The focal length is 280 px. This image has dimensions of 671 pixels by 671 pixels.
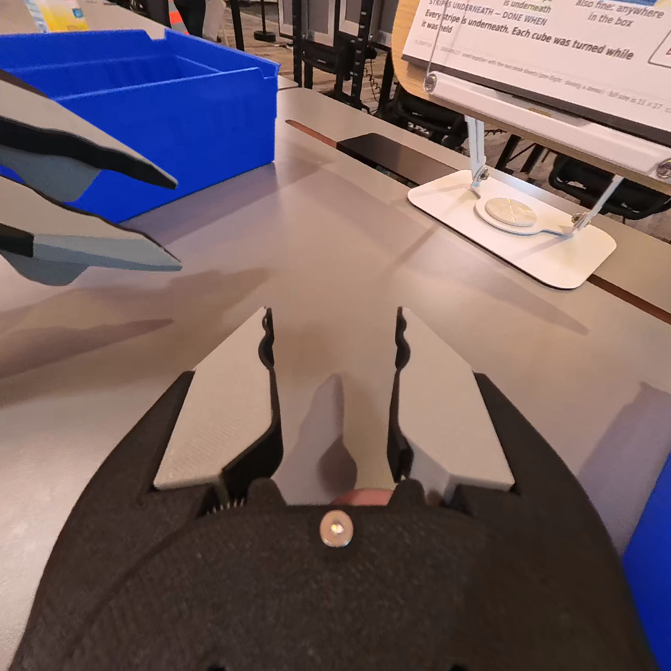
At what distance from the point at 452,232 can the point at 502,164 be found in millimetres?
2414

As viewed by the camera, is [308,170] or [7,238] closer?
[7,238]

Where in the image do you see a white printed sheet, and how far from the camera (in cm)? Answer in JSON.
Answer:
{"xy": [537, 33], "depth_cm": 20.5}

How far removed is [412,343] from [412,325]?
0.013 meters

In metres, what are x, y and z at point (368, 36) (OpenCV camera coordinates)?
(0.076, -0.687, 0.646)

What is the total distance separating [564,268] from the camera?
0.303 metres

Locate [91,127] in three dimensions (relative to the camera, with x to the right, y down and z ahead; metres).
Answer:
(-0.137, -0.117, 0.159)

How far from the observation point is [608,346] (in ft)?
0.805

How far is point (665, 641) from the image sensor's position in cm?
10.1

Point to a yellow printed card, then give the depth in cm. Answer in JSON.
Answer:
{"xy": [62, 14], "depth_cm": 52.5}

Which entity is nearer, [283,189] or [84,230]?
[84,230]

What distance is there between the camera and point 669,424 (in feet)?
0.672

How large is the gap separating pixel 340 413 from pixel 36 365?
20.7 centimetres

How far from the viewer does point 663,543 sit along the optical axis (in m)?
0.135

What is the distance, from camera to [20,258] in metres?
0.143

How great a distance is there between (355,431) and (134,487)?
137 mm

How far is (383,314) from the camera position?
24.5 centimetres

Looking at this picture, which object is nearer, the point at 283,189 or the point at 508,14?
the point at 508,14

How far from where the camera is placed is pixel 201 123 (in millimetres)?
291
